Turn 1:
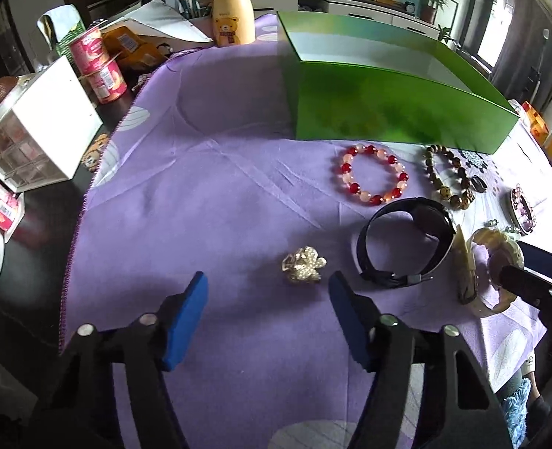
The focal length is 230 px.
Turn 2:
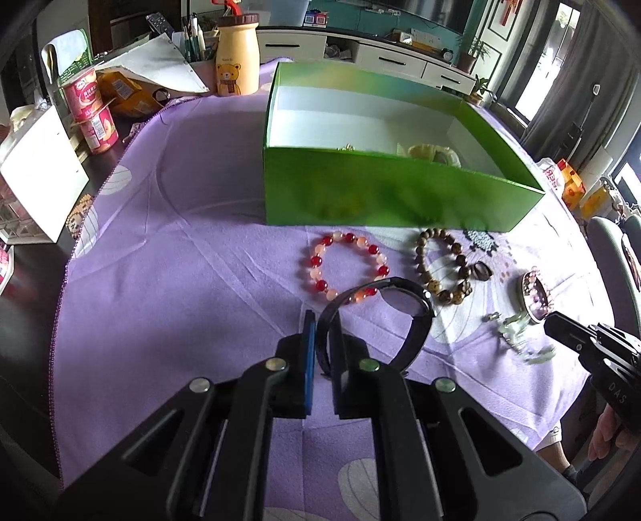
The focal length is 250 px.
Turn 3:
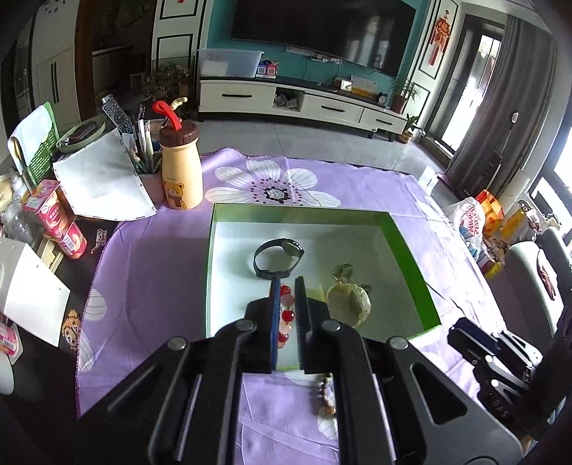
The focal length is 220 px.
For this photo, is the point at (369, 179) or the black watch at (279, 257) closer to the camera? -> The black watch at (279, 257)
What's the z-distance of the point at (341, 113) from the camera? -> 1767 millimetres
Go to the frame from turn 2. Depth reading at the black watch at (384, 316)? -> 164 millimetres
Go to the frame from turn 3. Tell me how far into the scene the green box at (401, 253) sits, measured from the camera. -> 304 millimetres
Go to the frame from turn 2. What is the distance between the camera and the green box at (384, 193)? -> 167 millimetres
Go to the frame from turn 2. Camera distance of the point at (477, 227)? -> 219 millimetres
